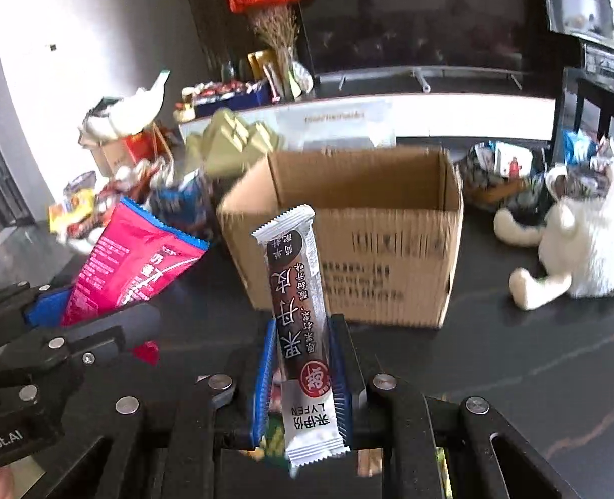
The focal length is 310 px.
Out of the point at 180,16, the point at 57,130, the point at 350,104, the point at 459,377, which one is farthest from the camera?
the point at 180,16

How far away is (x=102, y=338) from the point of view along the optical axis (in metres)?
0.09

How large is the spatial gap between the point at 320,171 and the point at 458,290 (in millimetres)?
235

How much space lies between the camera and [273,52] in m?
1.39

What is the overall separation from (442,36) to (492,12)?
0.33 m

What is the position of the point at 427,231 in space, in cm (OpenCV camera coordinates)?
(10.0, -1.4, 24.2)

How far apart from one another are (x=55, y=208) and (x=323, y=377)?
66.8cm

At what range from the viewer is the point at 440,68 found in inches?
50.79

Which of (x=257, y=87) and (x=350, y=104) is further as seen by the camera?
(x=257, y=87)

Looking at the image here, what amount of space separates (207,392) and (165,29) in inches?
142.97

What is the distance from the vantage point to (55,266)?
140.5cm

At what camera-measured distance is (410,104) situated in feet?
3.93

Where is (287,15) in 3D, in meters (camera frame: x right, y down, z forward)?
(-0.093, -1.154, 1.214)

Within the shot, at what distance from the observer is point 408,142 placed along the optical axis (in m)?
1.33

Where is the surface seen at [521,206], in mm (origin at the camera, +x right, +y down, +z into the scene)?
(350, -66, 413)

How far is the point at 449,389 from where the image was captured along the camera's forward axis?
0.26m

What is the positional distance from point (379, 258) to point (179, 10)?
3.85 m

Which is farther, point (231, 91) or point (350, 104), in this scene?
point (231, 91)

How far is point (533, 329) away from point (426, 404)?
12.64 inches

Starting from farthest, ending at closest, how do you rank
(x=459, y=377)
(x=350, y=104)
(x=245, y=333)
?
(x=350, y=104)
(x=245, y=333)
(x=459, y=377)

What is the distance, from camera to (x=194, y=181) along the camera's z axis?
438mm

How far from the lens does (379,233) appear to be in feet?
0.84
